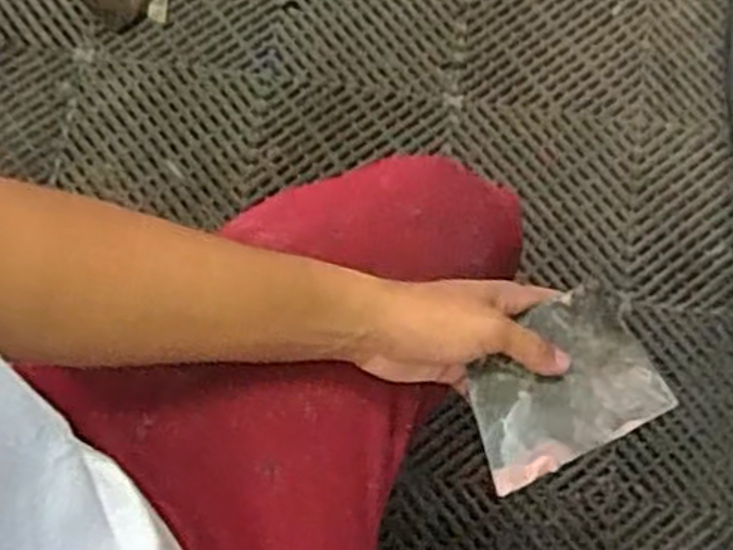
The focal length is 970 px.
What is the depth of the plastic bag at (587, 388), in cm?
63.2
